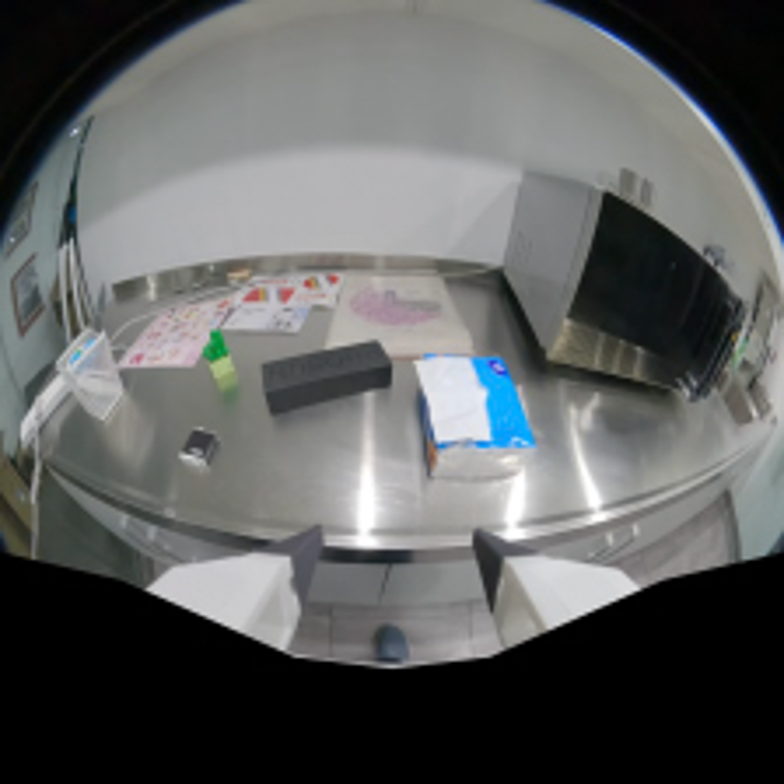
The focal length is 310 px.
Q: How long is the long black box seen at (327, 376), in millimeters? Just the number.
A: 155
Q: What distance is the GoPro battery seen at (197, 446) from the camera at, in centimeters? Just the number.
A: 28.7
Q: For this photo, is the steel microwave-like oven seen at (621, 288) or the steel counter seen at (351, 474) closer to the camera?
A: steel counter
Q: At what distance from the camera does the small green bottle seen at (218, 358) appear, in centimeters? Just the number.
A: 37.3
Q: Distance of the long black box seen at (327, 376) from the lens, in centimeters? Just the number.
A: 34.8
